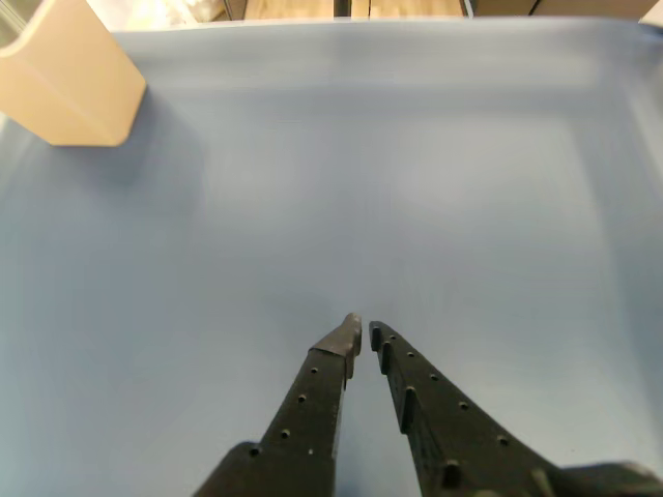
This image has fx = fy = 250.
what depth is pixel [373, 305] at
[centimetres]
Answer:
18.1
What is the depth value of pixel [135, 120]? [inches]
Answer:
9.7
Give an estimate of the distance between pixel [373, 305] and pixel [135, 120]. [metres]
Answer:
0.281
